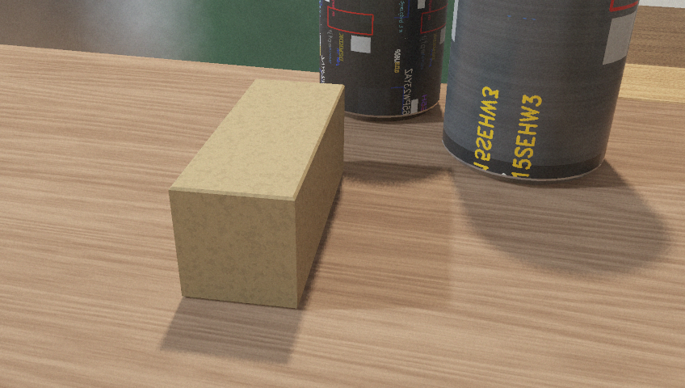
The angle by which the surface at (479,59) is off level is 90 deg.
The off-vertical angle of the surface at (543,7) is 0 deg.
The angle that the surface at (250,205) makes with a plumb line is 0 deg.
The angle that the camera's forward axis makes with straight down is 61 deg.
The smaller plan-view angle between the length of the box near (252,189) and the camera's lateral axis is 81 deg.
